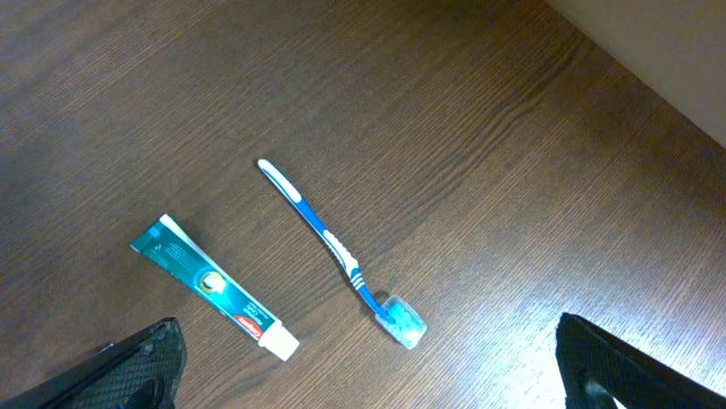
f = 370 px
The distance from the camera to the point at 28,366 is 10.2 inches.
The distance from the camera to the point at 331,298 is 11.2 inches.
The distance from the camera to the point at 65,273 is 10.9 inches.
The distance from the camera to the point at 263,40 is 13.4 inches.
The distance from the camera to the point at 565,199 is 12.5 inches.
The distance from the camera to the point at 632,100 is 13.7 inches.
